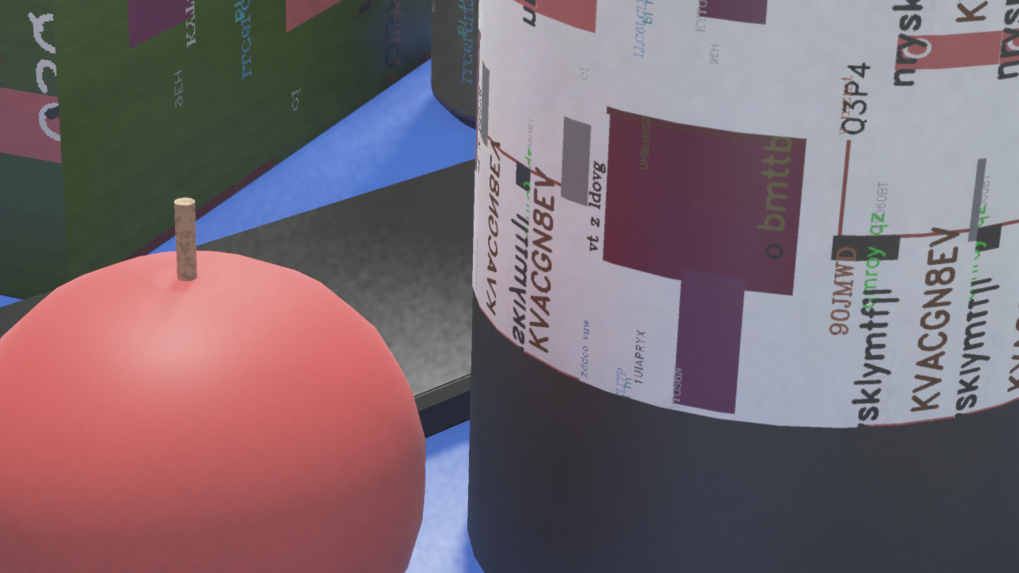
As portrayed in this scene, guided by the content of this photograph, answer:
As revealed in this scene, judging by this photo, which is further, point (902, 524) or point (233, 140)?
point (233, 140)

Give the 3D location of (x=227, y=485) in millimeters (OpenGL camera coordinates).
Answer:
(-33, -23, -251)

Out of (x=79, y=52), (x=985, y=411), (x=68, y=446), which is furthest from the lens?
(x=79, y=52)

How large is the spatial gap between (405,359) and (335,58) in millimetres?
138

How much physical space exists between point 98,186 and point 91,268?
15 millimetres

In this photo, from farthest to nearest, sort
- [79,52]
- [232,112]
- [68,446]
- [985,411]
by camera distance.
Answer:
[232,112]
[79,52]
[985,411]
[68,446]

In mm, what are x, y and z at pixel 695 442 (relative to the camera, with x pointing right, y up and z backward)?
(24, -20, -274)

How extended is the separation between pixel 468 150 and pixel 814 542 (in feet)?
0.698

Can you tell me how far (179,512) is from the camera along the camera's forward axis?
0.820 ft

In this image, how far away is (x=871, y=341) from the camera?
0.266 metres

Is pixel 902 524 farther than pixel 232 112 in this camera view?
No

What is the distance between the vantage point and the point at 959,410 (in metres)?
0.274

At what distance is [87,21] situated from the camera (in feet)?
1.246

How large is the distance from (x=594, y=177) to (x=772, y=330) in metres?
0.029

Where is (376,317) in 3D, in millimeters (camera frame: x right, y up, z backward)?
(-23, -5, -373)

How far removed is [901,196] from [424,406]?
0.361 feet

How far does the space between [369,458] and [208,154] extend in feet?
0.592

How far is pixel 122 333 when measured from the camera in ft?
0.848

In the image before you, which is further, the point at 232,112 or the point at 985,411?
the point at 232,112

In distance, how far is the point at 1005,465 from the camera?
0.283 metres

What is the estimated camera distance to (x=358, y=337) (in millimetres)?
271

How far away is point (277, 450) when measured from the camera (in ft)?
0.833

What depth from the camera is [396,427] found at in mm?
268
